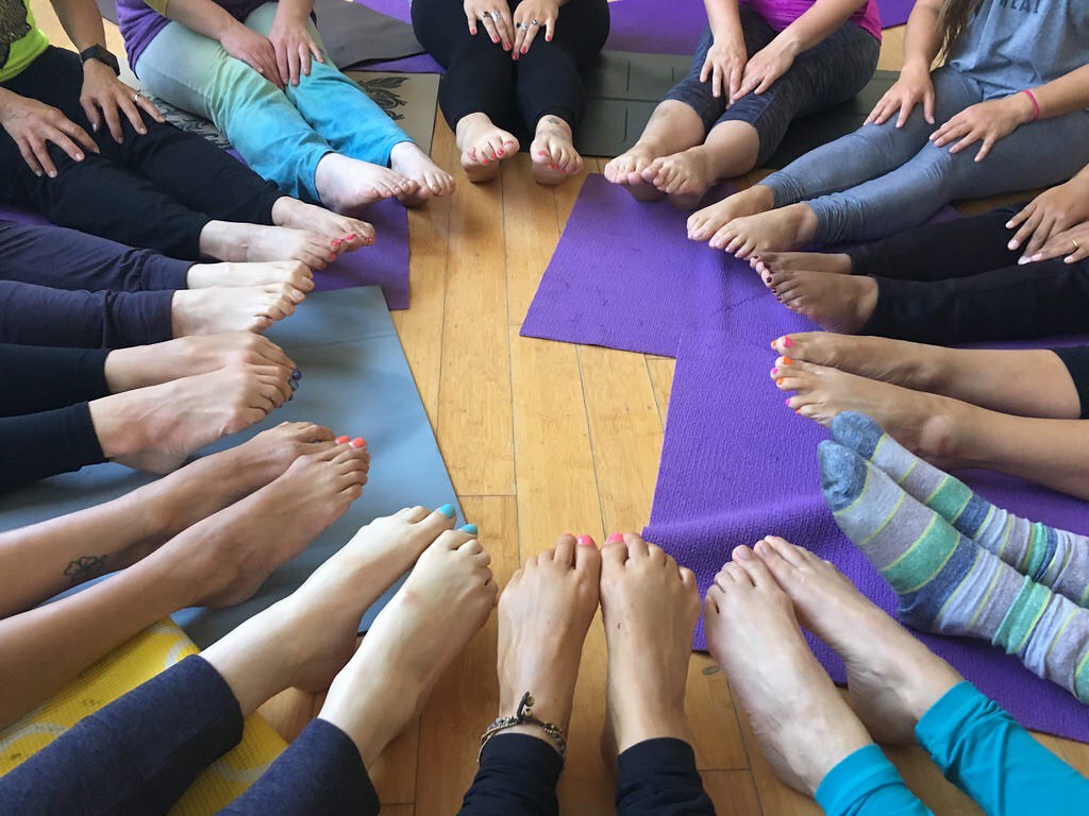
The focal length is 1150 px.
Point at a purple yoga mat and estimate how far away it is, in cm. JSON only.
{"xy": [633, 275], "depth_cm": 242.8}
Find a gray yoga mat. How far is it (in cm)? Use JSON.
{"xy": [658, 73], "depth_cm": 312.4}
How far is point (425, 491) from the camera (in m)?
2.013
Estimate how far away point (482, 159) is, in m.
2.548
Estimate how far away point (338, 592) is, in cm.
175.2
